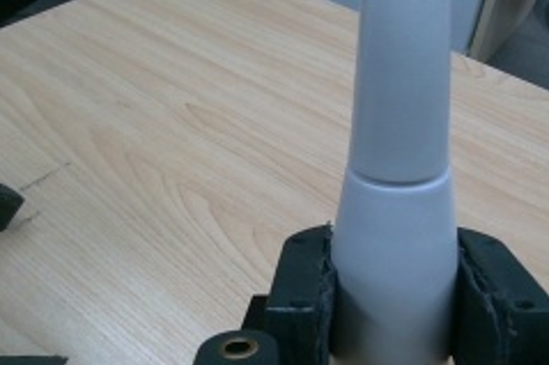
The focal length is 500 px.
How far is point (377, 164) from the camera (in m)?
0.079
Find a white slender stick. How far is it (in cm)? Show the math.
Position in the image: (396, 249)
Opposite edges: (334, 236), (455, 236)
Apparent size = 455 − 334 = 121 px
True size ≈ 2.1 cm
Distance = focal length × true size ÷ apparent size = 500 × 2.1 ÷ 121 = 8.7 cm
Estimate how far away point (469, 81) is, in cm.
36.3
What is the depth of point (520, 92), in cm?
36.1
